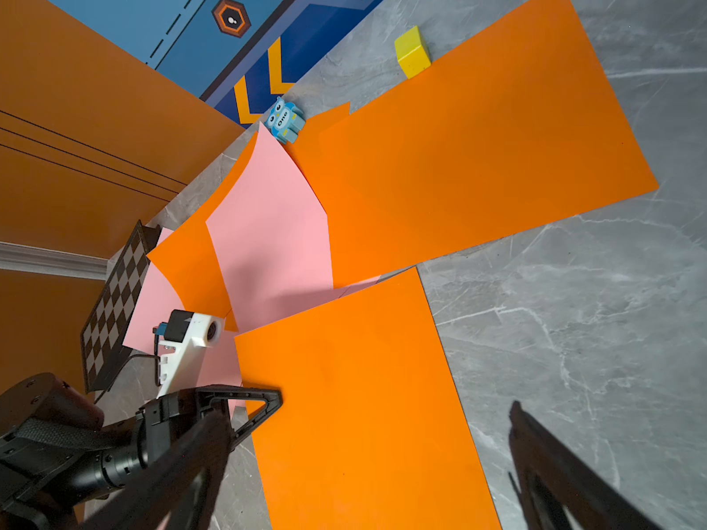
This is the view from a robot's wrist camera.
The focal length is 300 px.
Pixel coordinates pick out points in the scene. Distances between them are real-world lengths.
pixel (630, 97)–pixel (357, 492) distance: 15.8 inches.
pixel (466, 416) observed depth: 10.0 inches.
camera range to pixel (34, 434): 9.7 inches.
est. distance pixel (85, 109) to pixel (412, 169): 20.6 inches.
